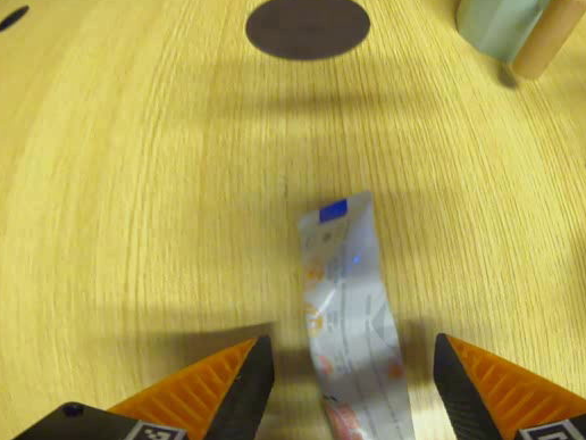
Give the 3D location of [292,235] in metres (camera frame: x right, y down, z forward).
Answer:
(0.000, 0.008, 0.158)

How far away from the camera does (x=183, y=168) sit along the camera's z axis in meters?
0.172

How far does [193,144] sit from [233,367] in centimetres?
12.0

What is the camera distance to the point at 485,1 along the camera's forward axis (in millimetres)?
155

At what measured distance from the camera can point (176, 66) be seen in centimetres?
19.4

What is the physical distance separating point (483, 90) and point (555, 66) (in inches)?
2.98

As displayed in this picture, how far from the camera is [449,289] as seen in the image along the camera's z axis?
0.478 feet

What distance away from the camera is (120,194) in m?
0.170

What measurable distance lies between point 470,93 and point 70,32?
30.6 centimetres

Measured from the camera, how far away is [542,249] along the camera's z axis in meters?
0.146

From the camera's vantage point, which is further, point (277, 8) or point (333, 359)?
point (277, 8)

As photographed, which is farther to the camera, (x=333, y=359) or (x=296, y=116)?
(x=296, y=116)

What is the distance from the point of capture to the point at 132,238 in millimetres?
163

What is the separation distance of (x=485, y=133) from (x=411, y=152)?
46mm

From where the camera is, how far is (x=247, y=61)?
0.191m

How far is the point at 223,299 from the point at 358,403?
0.242 feet

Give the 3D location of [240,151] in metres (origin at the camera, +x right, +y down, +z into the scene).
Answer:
(-0.026, -0.037, 0.173)

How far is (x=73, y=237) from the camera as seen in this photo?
0.543 feet

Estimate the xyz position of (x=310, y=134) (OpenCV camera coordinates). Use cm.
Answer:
(0.8, -4.7, 17.3)

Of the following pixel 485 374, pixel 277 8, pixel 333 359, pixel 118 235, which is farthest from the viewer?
pixel 277 8

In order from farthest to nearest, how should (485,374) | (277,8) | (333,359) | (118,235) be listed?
(277,8) → (118,235) → (333,359) → (485,374)

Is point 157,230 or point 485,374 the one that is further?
point 157,230

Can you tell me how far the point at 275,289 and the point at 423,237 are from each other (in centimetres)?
7.0
